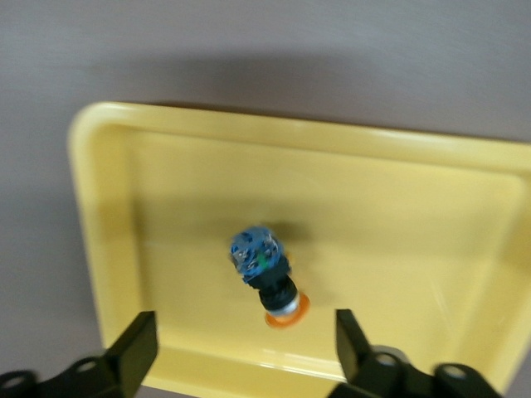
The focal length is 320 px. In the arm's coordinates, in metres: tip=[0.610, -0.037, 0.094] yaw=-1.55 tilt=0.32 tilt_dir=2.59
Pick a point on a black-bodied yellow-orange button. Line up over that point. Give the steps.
Black-bodied yellow-orange button: at (266, 278)
Spot straight below the gripper: (267, 252)
Gap right in the picture ~ 0.001 m
Gap up in the picture ~ -0.016 m
Picture right, in the arm's axes = (cos(yaw), sin(yaw)) = (cos(-1.55), sin(-1.55)) = (0.021, -1.000)
Picture up, in the arm's axes = (-sin(yaw), cos(yaw)) = (1.000, 0.021)
Move = gap right * picture right + gap up * picture up = 0.001 * (0.021, -1.000) + (-0.016) * (1.000, 0.021) = (-0.016, -0.001) m
Target = tip + move = (0.610, -0.037) + (-0.016, -0.001) = (0.594, -0.038) m
Length of the move = sqrt((-0.016)**2 + (-0.001)**2) = 0.016 m
Lined up before the move (within 0.02 m)? 0.016 < 0.02, so yes
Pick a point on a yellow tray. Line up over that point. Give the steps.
Yellow tray: at (397, 215)
Spot straight below the gripper: (267, 252)
Gap right in the picture ~ 0.090 m
Gap up in the picture ~ 0.020 m
Picture right, in the arm's axes = (cos(yaw), sin(yaw)) = (cos(-1.55), sin(-1.55)) = (0.021, -1.000)
Picture up, in the arm's axes = (-sin(yaw), cos(yaw)) = (1.000, 0.021)
Move = gap right * picture right + gap up * picture up = 0.090 * (0.021, -1.000) + 0.020 * (1.000, 0.021) = (0.022, -0.090) m
Target = tip + move = (0.610, -0.037) + (0.022, -0.090) = (0.632, -0.127) m
Length of the move = sqrt(0.022**2 + (-0.090)**2) = 0.093 m
Lined up before the move (within 0.02 m)? 0.093 >= 0.02, so no
